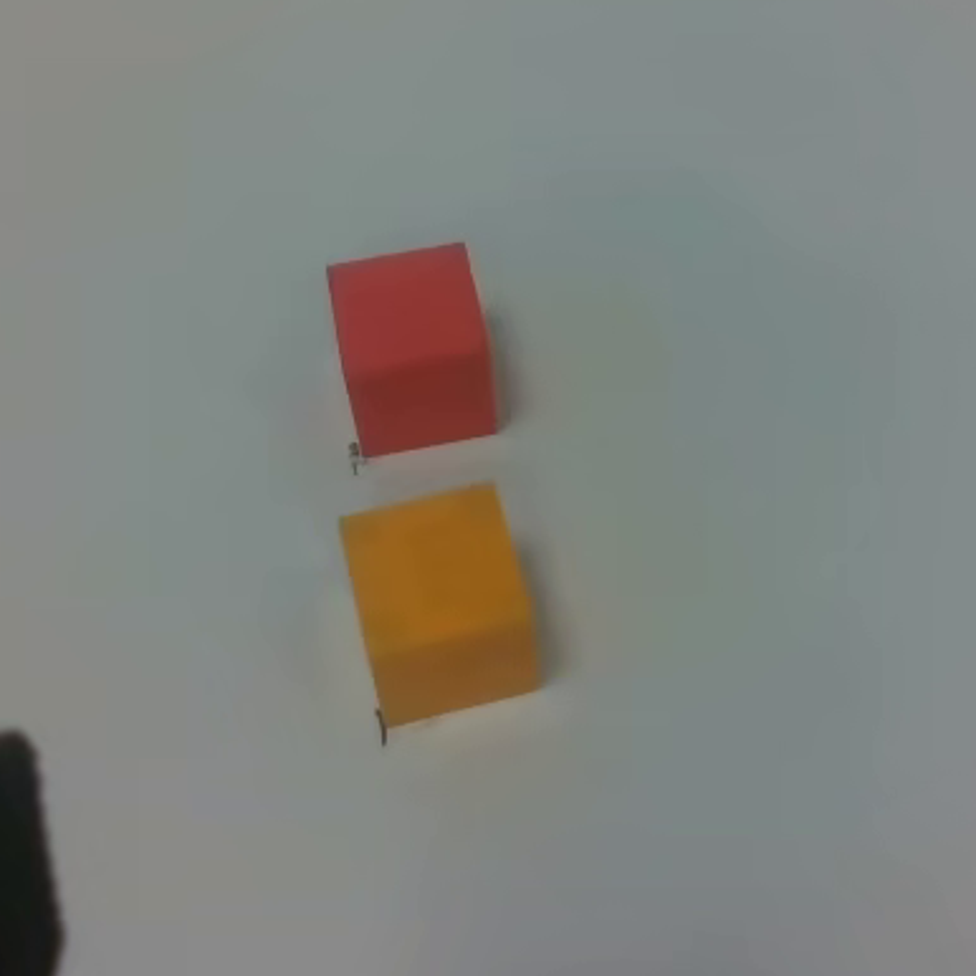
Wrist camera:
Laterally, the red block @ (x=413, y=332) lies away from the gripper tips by 22 mm to the left.
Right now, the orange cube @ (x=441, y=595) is 254 mm from the gripper tips.
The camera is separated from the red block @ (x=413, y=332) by 420 mm.
